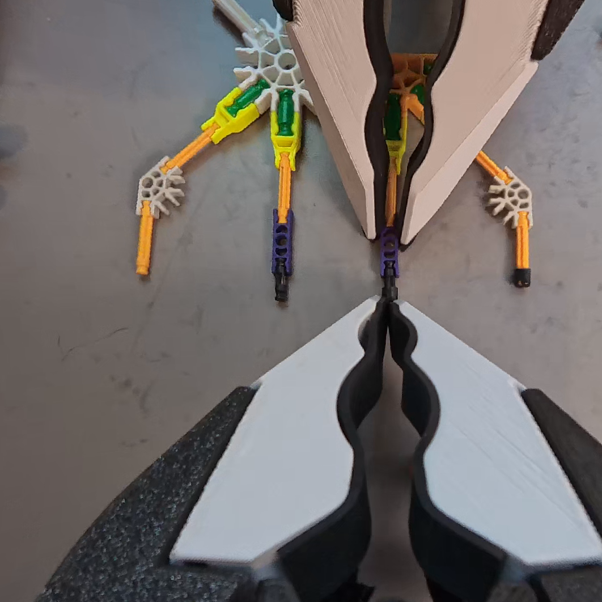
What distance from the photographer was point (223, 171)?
0.18 meters

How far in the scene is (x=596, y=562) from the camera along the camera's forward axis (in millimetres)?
53

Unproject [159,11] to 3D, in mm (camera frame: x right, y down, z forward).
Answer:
(-48, -106, 196)

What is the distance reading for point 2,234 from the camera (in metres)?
0.19

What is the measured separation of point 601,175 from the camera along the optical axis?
0.491 feet

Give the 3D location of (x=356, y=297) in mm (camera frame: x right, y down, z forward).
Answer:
(21, 0, 157)

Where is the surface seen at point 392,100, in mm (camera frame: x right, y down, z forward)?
(35, -70, 166)

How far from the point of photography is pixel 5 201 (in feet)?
0.62

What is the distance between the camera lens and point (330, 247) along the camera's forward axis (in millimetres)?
163

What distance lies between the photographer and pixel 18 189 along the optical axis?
189 mm

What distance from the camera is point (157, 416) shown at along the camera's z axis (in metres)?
0.16

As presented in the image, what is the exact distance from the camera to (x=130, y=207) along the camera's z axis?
0.18 metres
